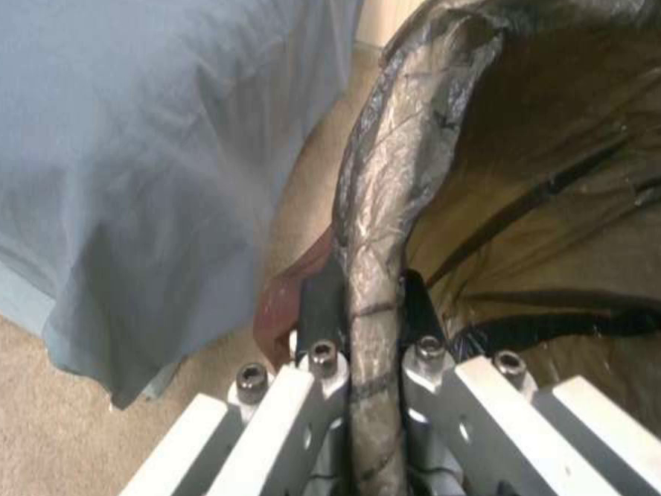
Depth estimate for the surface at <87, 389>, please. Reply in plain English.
The distance between the lens and the surface at <87, 389> is 43.2 cm.
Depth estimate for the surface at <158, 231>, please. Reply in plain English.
The distance between the lens and the surface at <158, 231> is 23.9 cm.
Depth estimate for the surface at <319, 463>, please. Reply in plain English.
The distance between the lens and the surface at <319, 463> is 9.9 cm.
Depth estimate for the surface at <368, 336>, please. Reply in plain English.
The distance between the lens and the surface at <368, 336> is 10.2 cm.
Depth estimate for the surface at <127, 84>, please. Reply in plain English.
The distance between the lens and the surface at <127, 84> is 20.3 cm.
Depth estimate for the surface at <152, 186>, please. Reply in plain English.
The distance between the lens and the surface at <152, 186> is 22.2 cm.
